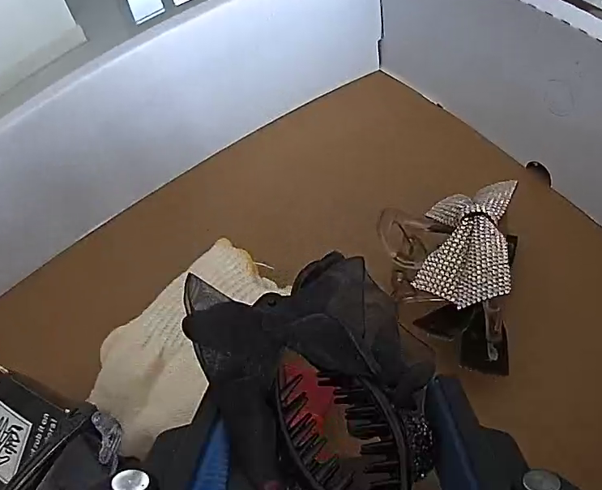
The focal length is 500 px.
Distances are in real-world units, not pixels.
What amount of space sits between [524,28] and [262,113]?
161 millimetres

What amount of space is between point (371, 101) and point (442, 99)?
4.5 centimetres

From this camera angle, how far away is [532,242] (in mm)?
223

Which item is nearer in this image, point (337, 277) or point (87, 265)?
point (337, 277)

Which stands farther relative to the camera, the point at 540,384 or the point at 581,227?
the point at 581,227

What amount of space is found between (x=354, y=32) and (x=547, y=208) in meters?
0.157

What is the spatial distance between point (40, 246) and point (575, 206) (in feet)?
0.983

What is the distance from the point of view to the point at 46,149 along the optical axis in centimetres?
23.5

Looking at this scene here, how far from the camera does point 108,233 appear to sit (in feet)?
0.912

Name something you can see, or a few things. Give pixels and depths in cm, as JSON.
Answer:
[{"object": "white-walled cardboard box", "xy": [240, 26], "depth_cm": 25.2}, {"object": "gauze bow", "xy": [322, 351], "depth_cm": 11.3}]

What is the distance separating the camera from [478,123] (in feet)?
0.877

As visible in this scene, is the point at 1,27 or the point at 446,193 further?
the point at 1,27

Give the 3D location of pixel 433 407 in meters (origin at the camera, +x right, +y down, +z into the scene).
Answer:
(0.029, 0.035, 0.102)

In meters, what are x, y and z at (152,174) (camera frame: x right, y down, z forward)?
(-0.087, -0.041, 0.283)

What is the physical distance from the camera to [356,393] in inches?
4.43

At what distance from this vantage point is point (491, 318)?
0.198 meters

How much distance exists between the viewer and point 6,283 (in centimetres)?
26.6

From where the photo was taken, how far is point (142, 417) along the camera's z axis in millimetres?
181
